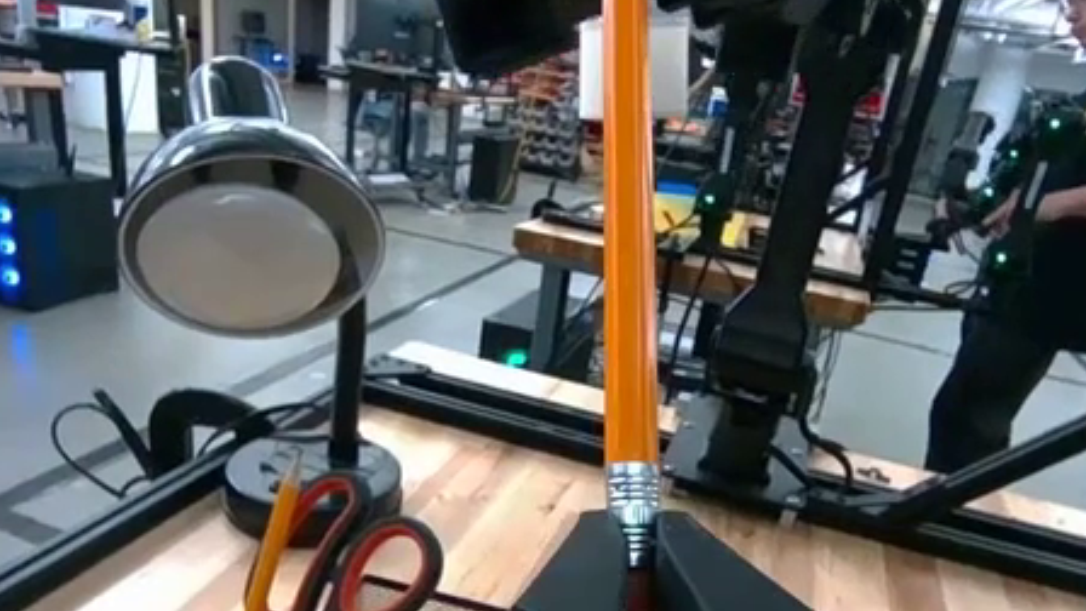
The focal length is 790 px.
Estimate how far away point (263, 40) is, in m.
4.952
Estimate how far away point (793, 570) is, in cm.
60.5
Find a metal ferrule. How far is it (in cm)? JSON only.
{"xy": [631, 476], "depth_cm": 10.2}
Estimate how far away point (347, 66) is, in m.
5.061
